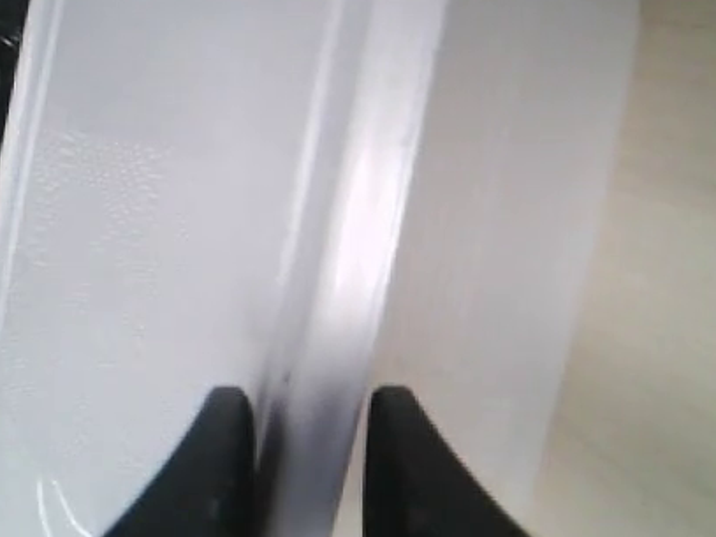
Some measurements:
the camera and the spot at (540, 173) more than 4 inches apart? Yes or no?
Answer:
Yes.
Looking at this photo, what's the depth of the spot at (563, 173)? Tell me briefly.
Answer:
5.2 inches, roughly.
Judging by depth only, is the spot at (199, 448) nearer to the viewer than the spot at (489, 310)? Yes or no?
Answer:
Yes.
between the spot at (377, 479) and the spot at (148, 11) which is further from camera
Tell me briefly.
Answer:
It's the spot at (148, 11).
How far away from the viewer does the spot at (488, 249) sit? Tell me briefly.
Answer:
4.9 inches or so.
